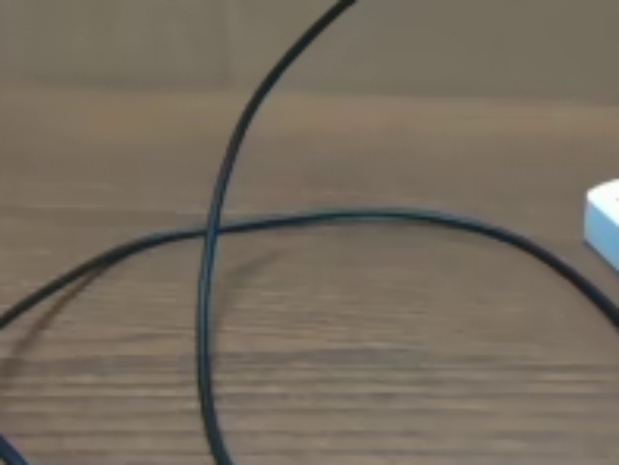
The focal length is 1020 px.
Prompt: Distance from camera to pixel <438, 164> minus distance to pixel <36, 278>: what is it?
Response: 2.9 inches

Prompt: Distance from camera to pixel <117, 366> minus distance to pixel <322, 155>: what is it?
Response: -5.6 inches

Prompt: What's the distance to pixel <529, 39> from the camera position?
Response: 23.5 inches

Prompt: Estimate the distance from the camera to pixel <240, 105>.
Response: 24.3 inches

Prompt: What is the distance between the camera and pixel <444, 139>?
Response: 22.3 inches

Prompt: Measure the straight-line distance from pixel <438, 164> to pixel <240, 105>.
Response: 5.5 inches

